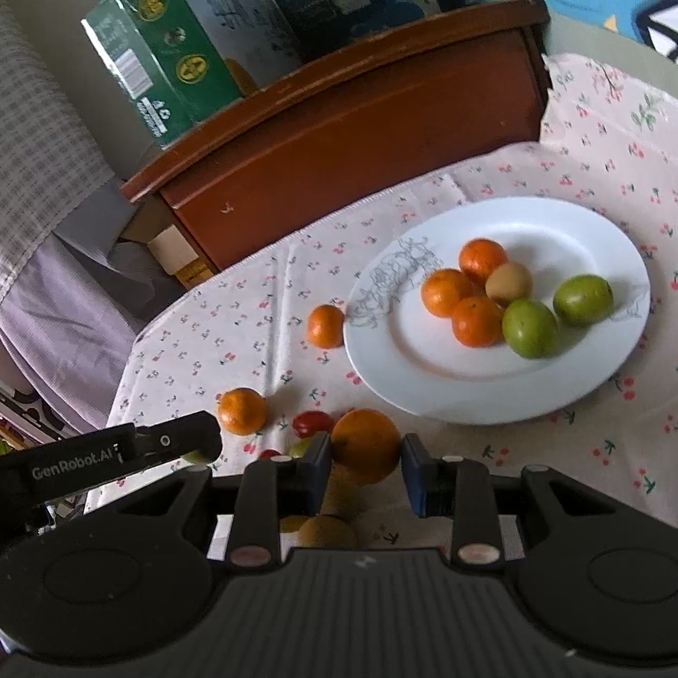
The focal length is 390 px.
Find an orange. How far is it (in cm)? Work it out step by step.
Pixel: (364, 436)
Edges: (345, 466), (391, 420)
Size in pixels = sqrt((391 - 345)**2 + (466 - 420)**2) = 65 px
Real size ~ 2.4 cm
Distance from the camera = focal length * real size / size in pixels = 390 * 2.4 / 65 = 14.4 cm
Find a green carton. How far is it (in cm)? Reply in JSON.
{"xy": [159, 52], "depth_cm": 24.8}
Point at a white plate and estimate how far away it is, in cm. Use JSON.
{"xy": [408, 356], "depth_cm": 23.3}
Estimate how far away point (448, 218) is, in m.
0.299
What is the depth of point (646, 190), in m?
0.227
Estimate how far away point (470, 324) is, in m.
0.205
